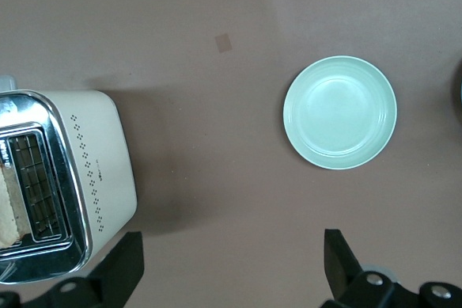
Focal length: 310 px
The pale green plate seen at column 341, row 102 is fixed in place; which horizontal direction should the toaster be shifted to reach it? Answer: Right
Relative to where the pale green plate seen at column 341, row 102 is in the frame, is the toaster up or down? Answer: Down
